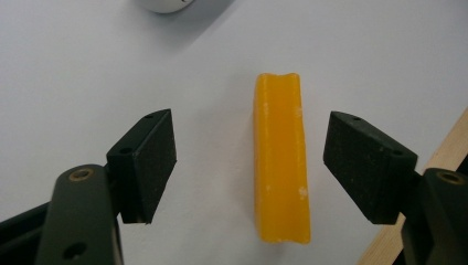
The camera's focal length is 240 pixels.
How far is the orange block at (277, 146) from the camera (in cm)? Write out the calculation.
Real span ≈ 10.5 cm
Endpoints: (273, 75), (284, 241)
Apparent span = √((284 − 273)² + (241 − 75)²) = 166 px
Depth = focal length × real span / apparent span = 240 × 10.5 / 166 = 15.2 cm
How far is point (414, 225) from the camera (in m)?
0.07
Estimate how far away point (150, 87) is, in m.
0.23
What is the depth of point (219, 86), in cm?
23.4
